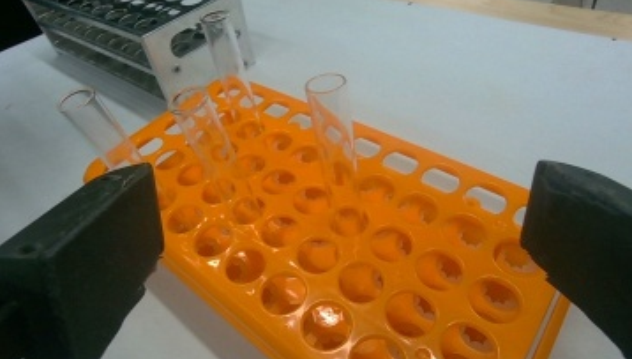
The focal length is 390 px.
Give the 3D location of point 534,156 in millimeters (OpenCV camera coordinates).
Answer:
(145, -15, 256)

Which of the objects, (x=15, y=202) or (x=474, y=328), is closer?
(x=474, y=328)

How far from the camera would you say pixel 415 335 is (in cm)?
14.0

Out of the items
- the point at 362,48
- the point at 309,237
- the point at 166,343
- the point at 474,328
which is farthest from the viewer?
the point at 362,48

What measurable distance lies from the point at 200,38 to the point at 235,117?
0.440 ft

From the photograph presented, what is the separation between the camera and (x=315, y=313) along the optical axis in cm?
14.9

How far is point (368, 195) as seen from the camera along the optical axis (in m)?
0.19

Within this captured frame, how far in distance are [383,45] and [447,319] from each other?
30.4cm

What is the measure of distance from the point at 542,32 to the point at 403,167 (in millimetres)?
256

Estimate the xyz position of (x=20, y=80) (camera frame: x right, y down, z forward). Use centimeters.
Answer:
(-32.6, -10.9, 41.8)

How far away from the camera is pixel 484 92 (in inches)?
12.21

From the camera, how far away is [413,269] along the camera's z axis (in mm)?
156

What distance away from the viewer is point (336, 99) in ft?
0.44

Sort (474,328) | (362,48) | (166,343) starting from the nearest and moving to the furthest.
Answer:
(474,328) < (166,343) < (362,48)

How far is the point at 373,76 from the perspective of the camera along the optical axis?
34.4 cm

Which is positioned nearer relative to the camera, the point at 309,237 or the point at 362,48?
the point at 309,237

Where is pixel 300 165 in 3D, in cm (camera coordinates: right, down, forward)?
(-0.8, -0.8, 20.7)

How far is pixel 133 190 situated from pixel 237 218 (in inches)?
4.37

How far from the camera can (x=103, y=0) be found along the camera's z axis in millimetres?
352

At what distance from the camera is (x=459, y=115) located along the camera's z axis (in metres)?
0.29

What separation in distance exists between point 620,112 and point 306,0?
35.5 centimetres

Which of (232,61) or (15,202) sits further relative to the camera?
(15,202)

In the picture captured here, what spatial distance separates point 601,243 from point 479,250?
0.09 m
